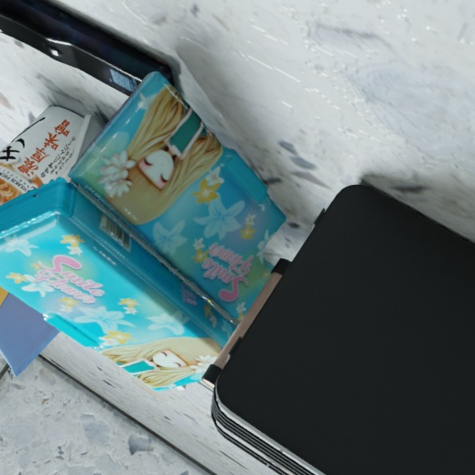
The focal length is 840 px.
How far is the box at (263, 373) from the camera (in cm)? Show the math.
Opposite edges: (284, 277), (281, 474)
Physical size ≈ 20.2 cm
Size in the image = √((284 - 281)² + (474 - 277)²) = 197 px
Distance = focal length × physical size / size in the image = 840 × 20.2 / 197 = 86.1 cm
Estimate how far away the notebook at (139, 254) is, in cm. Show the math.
Opposite edges: (71, 174), (212, 359)
Physical size ≈ 19.6 cm
Size in the image = √((212 - 71)² + (359 - 174)²) = 233 px
Distance = focal length × physical size / size in the image = 840 × 19.6 / 233 = 70.7 cm
